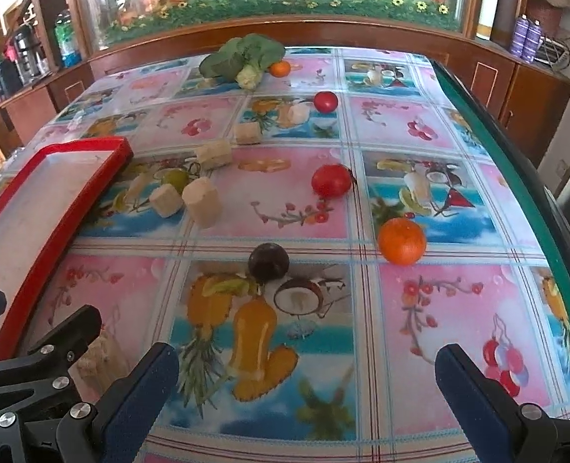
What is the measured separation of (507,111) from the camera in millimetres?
1040

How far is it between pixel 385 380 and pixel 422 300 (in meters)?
0.07

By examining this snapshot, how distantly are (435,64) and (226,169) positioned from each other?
1.732ft

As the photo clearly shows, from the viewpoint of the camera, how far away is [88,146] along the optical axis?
33.8 centimetres

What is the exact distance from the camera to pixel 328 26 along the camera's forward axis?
104.1 centimetres

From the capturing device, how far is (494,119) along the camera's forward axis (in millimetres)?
362

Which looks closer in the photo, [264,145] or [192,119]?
[264,145]

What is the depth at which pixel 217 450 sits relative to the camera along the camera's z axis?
0.447 ft

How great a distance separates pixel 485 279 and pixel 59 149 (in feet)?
1.74

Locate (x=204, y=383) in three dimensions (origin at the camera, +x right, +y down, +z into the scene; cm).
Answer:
(-5.0, 9.1, 16.6)

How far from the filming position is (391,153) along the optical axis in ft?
1.02

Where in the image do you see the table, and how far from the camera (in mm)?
(407,133), 342 mm

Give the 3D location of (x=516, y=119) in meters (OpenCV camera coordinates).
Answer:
(1.048, -0.550, 1.053)

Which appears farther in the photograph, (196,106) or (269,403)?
(196,106)

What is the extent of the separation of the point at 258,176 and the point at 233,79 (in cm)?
25.4

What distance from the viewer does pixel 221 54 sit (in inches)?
17.06

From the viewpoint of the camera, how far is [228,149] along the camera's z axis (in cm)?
29.1

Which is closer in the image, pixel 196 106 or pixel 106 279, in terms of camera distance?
pixel 106 279
